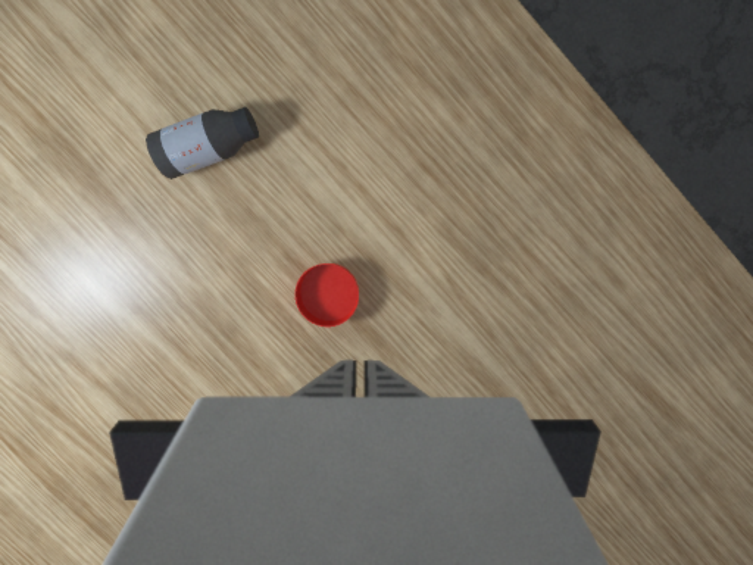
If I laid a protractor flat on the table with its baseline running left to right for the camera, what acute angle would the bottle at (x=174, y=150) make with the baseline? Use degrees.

19

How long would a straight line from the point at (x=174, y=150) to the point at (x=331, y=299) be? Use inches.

8

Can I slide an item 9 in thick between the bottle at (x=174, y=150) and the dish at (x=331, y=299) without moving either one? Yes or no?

No.

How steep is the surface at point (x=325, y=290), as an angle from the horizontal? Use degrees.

0

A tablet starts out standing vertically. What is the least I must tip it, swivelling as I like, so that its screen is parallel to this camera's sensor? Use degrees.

81

